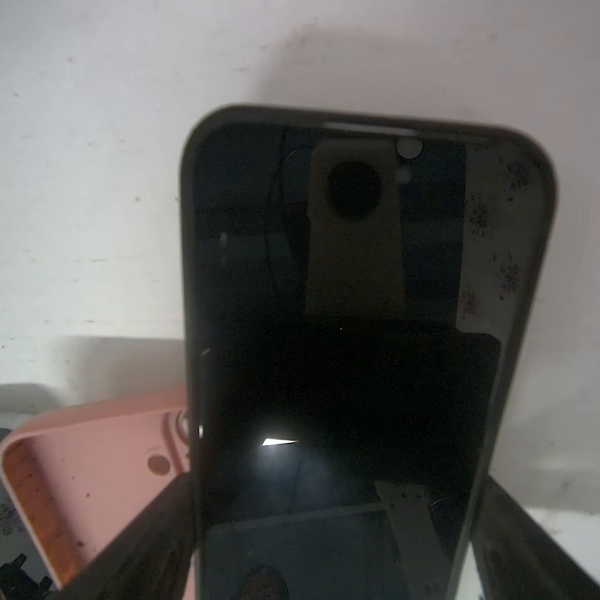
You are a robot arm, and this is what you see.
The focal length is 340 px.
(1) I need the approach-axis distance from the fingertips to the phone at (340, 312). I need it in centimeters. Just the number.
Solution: 0.6
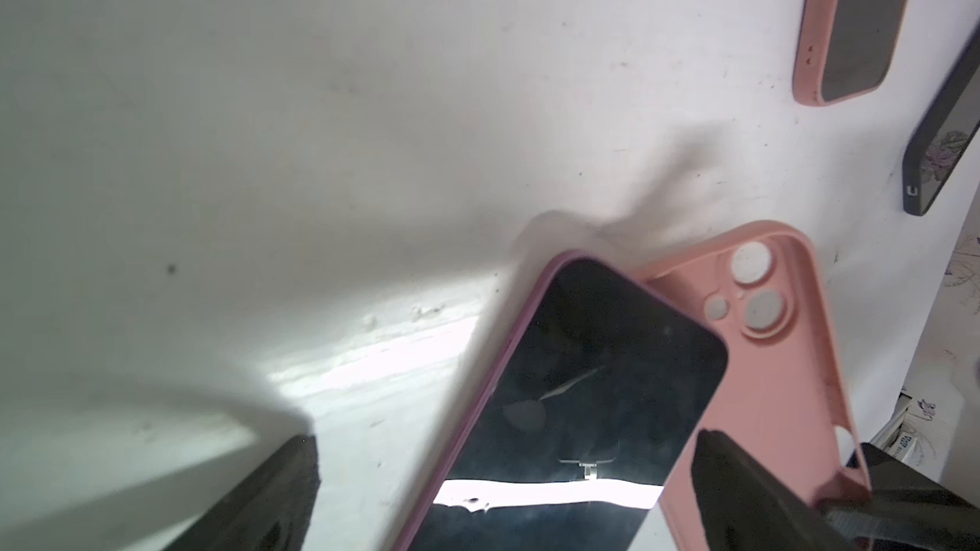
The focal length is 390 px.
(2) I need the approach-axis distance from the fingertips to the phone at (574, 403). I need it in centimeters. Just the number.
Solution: 2.6
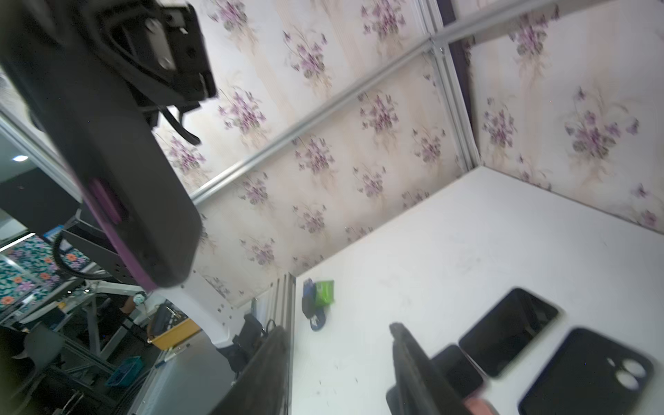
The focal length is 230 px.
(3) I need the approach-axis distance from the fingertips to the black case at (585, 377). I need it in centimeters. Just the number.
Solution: 11.2
